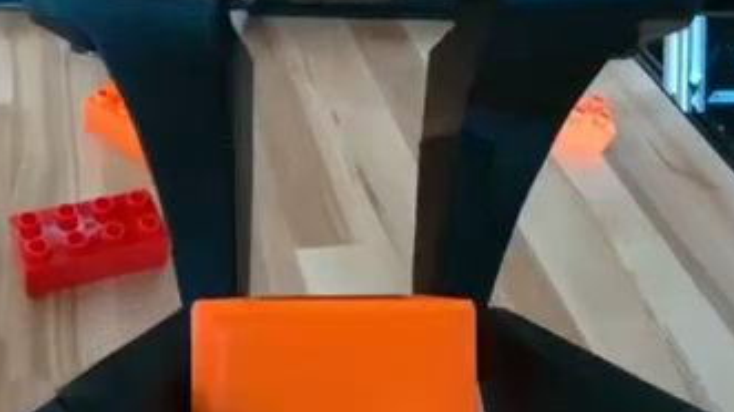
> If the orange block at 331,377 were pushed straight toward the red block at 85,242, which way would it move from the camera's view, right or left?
left
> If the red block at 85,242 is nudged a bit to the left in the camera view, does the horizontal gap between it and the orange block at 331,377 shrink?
no
